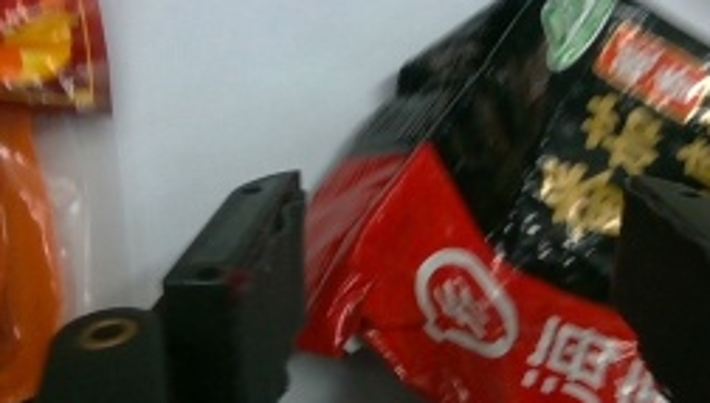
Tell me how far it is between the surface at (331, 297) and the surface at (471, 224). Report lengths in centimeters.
4.2 cm.
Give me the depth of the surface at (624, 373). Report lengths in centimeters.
12.0 cm.
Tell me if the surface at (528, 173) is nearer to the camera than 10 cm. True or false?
False.
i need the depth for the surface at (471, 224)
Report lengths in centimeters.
13.7 cm.
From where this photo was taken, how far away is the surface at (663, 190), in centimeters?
9.4 cm.
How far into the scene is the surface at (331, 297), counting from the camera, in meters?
0.112 m.
